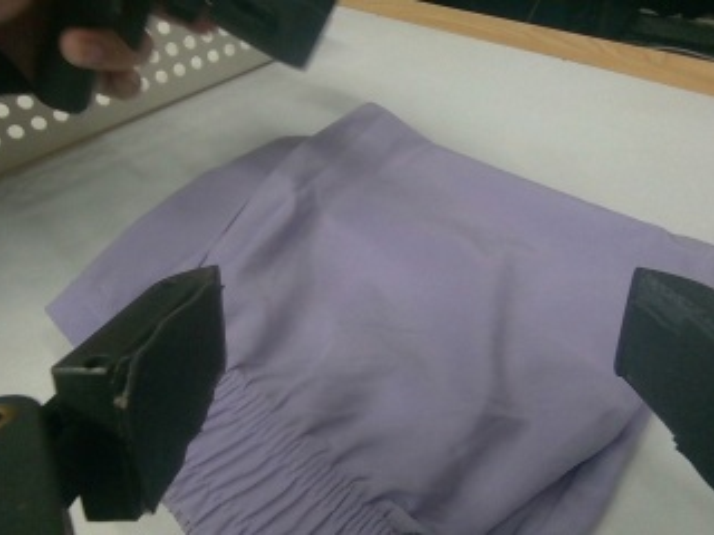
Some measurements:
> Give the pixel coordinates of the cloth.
[425, 302]
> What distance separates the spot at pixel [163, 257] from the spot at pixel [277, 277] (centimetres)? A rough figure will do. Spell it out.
six centimetres
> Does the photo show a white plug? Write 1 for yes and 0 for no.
0
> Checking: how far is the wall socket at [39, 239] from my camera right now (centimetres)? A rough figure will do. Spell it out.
not in this picture
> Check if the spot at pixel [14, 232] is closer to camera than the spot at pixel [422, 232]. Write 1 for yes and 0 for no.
0
